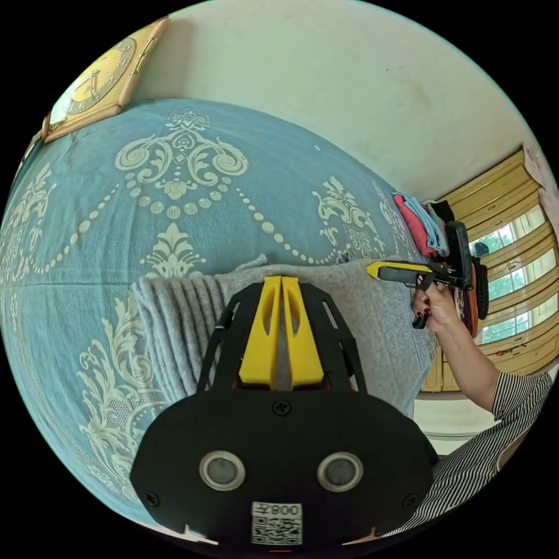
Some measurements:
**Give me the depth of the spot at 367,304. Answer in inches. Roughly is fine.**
11 in.

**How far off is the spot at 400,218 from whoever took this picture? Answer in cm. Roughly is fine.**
68 cm.

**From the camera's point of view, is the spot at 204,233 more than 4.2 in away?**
Yes.

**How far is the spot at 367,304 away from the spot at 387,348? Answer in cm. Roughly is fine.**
11 cm.

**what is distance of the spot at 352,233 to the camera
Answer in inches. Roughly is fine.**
14 in.

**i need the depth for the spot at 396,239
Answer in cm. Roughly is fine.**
54 cm.

